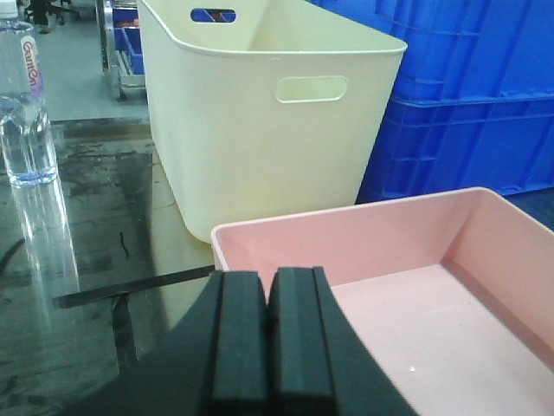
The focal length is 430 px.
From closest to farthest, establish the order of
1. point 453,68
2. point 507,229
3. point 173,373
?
point 173,373
point 507,229
point 453,68

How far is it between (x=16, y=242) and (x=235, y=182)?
0.261 meters

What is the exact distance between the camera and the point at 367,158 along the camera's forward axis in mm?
508

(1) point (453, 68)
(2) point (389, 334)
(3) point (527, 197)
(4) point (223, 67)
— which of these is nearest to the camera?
(4) point (223, 67)

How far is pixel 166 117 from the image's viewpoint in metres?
0.516

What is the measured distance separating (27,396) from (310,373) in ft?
1.140

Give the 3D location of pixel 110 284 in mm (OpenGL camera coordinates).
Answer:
(-162, -97, -439)

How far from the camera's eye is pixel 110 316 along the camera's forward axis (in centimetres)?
40.4

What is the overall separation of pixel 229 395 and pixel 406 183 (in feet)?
1.799

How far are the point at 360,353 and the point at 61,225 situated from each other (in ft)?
1.677

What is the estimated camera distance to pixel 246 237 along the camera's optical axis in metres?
0.381

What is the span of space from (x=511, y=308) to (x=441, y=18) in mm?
314

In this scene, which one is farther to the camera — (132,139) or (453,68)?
(132,139)

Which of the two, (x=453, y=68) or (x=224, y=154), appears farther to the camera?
(x=453, y=68)

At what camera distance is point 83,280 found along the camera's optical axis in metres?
0.441

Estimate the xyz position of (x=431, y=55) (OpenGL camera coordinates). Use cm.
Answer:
(18.3, 15.0, -48.0)

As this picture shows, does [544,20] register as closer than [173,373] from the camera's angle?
No

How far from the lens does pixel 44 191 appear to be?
22.51 inches

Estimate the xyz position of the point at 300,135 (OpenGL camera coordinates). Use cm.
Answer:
(3.4, 5.6, -43.9)

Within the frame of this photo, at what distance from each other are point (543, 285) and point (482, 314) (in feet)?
0.207

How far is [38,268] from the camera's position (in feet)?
1.479

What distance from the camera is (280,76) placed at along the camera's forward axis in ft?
1.279

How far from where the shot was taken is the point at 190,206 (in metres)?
0.481
